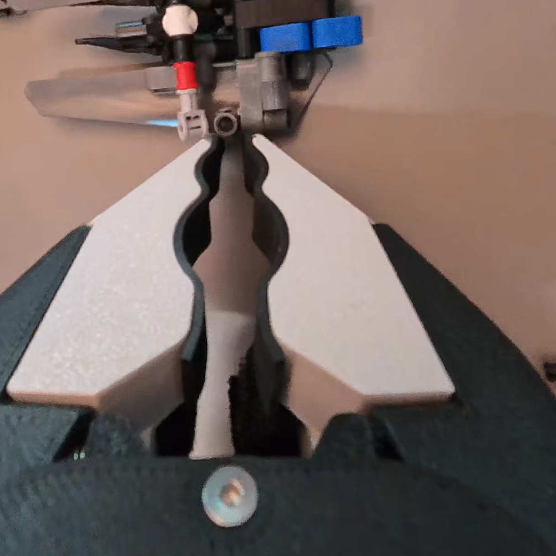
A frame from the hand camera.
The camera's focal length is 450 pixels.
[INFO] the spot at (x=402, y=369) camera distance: 73 mm
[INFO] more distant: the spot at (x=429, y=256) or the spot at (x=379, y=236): the spot at (x=429, y=256)
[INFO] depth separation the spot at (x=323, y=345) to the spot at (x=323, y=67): 64 mm
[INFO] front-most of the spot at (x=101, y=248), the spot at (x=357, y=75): the spot at (x=101, y=248)
